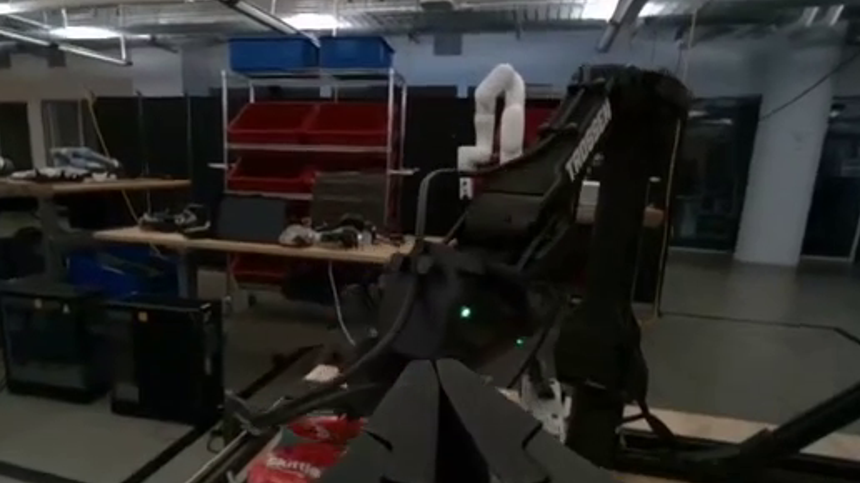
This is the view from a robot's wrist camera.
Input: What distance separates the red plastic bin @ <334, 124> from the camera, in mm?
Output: 3471 mm.
